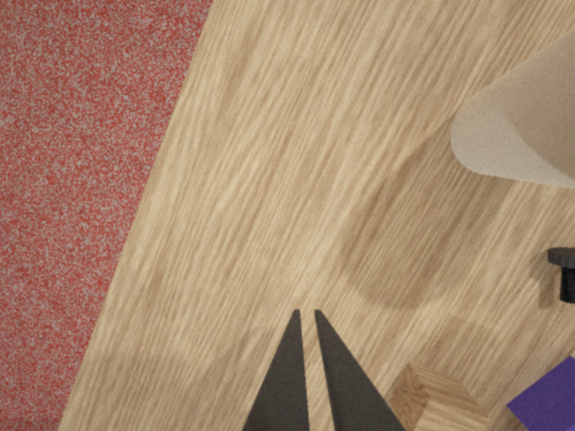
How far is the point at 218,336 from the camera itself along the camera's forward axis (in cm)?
18.2

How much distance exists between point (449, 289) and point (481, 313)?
0.03m

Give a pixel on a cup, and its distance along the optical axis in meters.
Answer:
(529,119), 0.096 meters

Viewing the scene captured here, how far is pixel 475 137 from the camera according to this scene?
0.432 feet

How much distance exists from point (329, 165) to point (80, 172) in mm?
1326

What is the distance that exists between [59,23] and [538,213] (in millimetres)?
1549

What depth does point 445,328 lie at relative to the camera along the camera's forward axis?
0.572ft

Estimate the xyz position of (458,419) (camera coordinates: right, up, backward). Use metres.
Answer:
(0.094, -0.112, -0.150)

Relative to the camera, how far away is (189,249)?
0.571ft

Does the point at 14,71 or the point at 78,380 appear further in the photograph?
the point at 14,71

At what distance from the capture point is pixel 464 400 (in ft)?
0.52

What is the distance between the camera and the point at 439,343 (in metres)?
0.18

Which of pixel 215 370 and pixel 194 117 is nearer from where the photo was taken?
pixel 194 117

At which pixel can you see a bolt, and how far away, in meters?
(569,271), 0.155 meters

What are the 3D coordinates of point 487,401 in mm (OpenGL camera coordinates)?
(132, -123, -180)

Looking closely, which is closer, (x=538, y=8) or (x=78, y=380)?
(x=538, y=8)

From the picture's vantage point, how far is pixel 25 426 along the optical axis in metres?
1.33

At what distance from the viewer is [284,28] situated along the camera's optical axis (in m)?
0.15

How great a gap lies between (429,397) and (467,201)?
0.368ft

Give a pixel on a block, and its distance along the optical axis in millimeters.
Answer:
(437, 408), 149 millimeters
